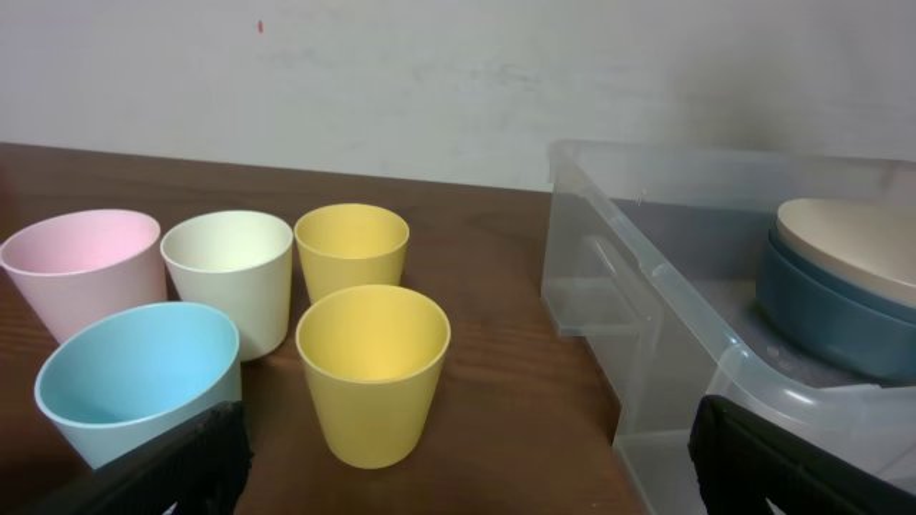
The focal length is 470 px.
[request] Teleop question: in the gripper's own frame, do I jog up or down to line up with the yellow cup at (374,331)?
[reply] down
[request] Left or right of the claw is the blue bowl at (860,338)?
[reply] right
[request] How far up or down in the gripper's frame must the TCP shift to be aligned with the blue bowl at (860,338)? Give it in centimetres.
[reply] down: 12.7 centimetres
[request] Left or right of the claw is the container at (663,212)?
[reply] right
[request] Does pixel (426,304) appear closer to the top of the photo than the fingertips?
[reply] yes
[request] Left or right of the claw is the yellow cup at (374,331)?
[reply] left
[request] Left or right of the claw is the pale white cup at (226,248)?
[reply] left
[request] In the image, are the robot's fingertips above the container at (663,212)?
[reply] no
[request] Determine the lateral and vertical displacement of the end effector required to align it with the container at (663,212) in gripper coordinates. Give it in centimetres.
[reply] right: 17.8 centimetres; down: 7.1 centimetres
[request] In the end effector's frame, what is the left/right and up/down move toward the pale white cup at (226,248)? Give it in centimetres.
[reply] left: 16.4 centimetres; down: 6.4 centimetres
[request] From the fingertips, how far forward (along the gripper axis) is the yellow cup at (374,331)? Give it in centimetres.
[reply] 15.5 centimetres
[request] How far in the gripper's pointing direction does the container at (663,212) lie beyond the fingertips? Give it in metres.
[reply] 0.314 metres
